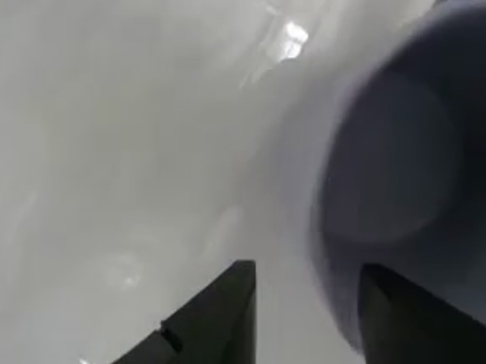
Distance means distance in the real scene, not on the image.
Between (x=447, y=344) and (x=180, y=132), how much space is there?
0.156 meters

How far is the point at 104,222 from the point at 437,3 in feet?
0.510

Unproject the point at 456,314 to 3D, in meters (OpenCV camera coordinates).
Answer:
(0.031, 0.019, 0.079)

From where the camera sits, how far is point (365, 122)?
21.5cm

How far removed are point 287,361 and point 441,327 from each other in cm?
16.8

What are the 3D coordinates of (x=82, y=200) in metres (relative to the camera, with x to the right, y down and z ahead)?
(-0.061, 0.007, 0.211)

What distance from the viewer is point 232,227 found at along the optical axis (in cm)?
22.0

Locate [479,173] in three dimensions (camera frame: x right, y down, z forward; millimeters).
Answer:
(92, -3, 209)

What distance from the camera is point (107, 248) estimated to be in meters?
0.215

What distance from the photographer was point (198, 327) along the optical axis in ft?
0.245

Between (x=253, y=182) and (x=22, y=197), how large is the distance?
3.45 inches

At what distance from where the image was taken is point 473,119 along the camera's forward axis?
20.6 centimetres

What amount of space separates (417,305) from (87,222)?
157 millimetres

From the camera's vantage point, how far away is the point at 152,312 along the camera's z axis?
0.728 feet

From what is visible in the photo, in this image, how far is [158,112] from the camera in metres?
0.209

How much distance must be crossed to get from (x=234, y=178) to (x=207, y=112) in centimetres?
2.8

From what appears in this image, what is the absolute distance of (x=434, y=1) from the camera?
0.212m

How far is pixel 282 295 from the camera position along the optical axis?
227 mm
